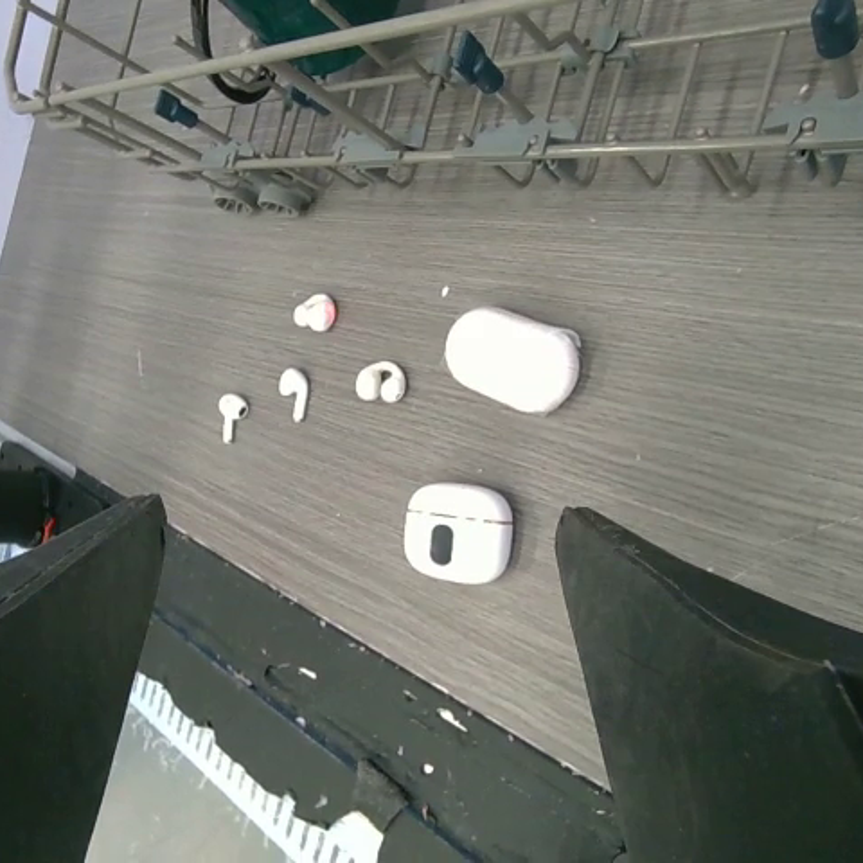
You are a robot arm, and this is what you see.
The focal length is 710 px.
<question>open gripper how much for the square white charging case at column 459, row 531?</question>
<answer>Around 5.2 cm, I'd say.</answer>
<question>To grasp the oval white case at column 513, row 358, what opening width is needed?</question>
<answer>Roughly 3.9 cm.</answer>
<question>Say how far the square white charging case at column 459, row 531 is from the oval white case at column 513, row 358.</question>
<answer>Estimated: 8.0 cm.</answer>
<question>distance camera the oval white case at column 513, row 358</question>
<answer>Estimated at 30.9 cm.</answer>
